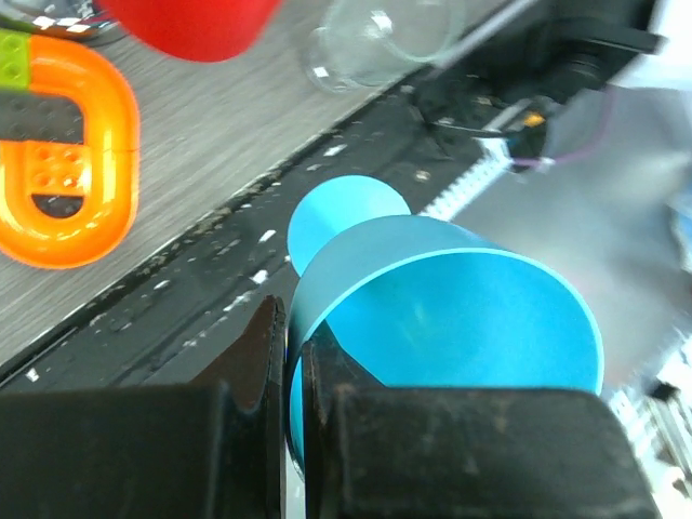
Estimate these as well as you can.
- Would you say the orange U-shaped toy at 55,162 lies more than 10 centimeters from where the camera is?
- yep
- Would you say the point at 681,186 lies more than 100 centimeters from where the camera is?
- nope
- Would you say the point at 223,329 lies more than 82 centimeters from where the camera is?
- nope
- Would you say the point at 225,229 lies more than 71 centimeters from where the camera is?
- nope
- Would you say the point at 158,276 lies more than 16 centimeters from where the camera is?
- yep
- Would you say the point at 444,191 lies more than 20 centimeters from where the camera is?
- yep
